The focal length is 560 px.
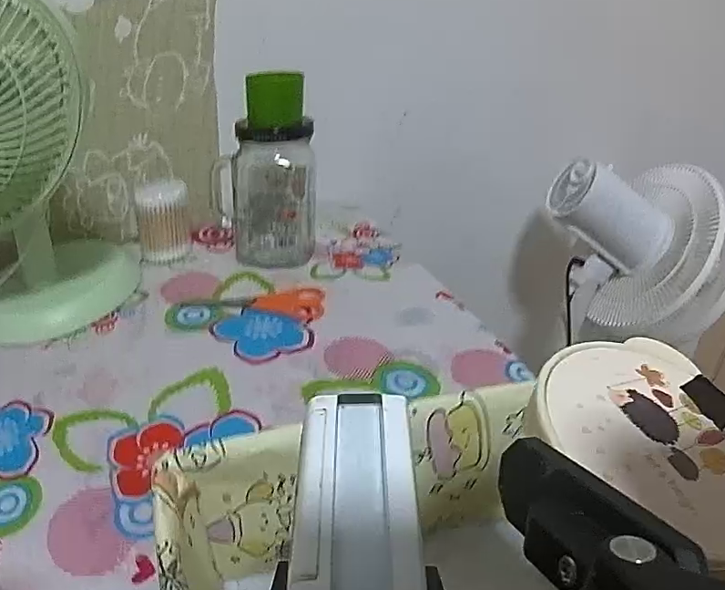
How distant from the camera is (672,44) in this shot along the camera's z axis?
754 millimetres

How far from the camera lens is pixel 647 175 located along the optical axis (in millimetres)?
748

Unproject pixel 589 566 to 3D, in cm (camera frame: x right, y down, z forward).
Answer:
(3.3, 3.7, 6.8)

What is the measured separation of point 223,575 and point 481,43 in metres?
0.665

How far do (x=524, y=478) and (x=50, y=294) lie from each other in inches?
18.82

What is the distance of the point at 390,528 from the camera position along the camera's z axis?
7.1 cm

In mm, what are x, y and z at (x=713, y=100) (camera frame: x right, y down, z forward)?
(626, -397, 841)

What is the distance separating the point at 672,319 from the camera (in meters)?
0.631

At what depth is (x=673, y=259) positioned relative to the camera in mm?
652

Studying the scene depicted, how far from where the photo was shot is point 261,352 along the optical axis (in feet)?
1.396

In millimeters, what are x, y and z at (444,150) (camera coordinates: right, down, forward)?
(106, -193, 722)

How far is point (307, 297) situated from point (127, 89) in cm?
30.3

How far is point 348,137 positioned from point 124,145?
259 mm

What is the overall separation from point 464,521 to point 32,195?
0.373 meters

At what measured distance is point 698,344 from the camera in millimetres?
1167

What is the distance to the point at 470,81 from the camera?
0.685 m

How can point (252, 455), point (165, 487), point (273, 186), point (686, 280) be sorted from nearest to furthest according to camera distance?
point (165, 487) → point (252, 455) → point (273, 186) → point (686, 280)

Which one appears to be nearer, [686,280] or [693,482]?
[693,482]

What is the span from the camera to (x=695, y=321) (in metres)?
0.619

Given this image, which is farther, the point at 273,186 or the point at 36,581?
the point at 273,186

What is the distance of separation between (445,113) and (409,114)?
0.166ft

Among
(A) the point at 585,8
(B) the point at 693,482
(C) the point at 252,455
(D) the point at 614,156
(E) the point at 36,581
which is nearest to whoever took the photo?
(B) the point at 693,482

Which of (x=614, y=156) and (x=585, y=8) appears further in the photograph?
(x=614, y=156)
